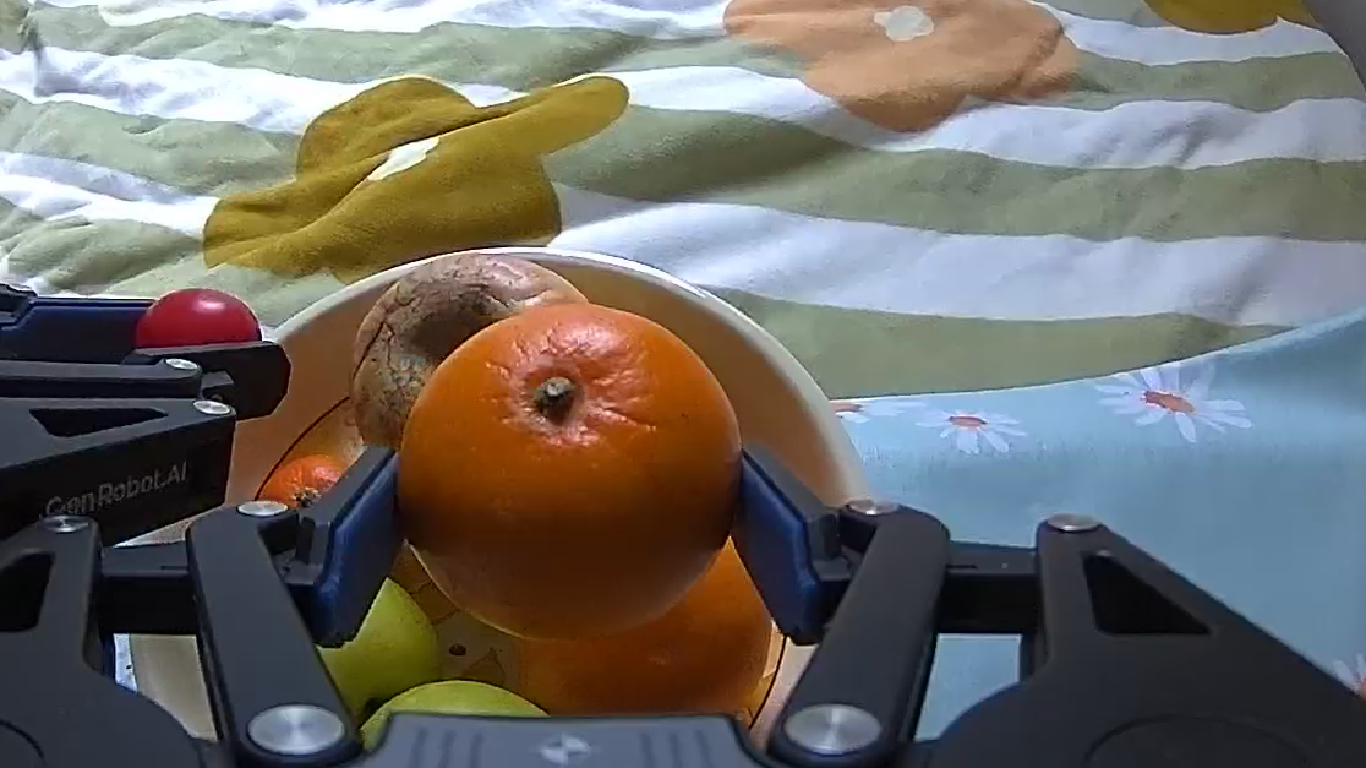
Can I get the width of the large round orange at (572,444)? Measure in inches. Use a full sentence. The large round orange at (572,444) is approximately 1.8 in in width.
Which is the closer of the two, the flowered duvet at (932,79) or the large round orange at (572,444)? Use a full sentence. In this photo, of the flowered duvet at (932,79) and the large round orange at (572,444), the one closer to the camera is the large round orange.
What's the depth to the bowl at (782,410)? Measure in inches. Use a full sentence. The bowl at (782,410) appears at a camera distance of 9.6 in.
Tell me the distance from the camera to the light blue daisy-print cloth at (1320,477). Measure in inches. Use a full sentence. The distance between the lens and the light blue daisy-print cloth at (1320,477) is 8.9 in.
